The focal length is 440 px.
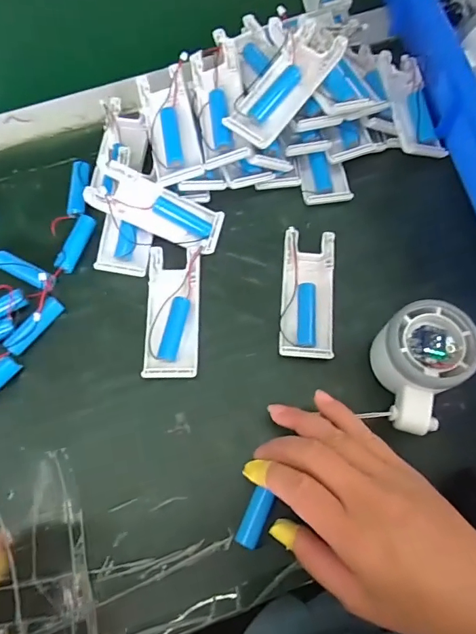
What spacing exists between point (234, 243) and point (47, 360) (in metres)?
0.17

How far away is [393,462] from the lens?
25.8 cm

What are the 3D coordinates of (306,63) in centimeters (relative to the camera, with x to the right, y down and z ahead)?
(5.3, -19.6, 33.9)

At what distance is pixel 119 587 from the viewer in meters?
0.28

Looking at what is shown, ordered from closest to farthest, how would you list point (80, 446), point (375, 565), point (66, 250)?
point (375, 565), point (80, 446), point (66, 250)

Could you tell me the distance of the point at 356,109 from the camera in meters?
0.35

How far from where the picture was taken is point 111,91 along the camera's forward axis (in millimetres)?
410

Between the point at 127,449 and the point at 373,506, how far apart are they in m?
0.17

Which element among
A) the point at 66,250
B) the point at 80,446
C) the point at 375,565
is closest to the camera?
the point at 375,565

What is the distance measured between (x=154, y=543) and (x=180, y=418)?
8.3 centimetres

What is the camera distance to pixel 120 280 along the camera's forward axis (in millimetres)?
351

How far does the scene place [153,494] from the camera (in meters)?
0.30

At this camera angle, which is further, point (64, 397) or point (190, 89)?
point (190, 89)

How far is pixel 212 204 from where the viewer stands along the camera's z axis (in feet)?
1.23

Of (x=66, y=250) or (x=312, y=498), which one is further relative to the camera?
(x=66, y=250)

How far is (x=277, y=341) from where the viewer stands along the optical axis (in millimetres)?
331

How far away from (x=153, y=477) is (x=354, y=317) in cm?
19.3

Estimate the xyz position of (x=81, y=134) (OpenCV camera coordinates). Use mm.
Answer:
(-140, -163, 392)

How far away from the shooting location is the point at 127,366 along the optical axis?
12.75 inches

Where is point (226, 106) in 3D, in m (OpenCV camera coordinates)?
(-0.009, -0.168, 0.348)

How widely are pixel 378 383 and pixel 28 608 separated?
0.27m

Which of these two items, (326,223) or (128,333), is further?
(326,223)

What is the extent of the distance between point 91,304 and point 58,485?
134 mm
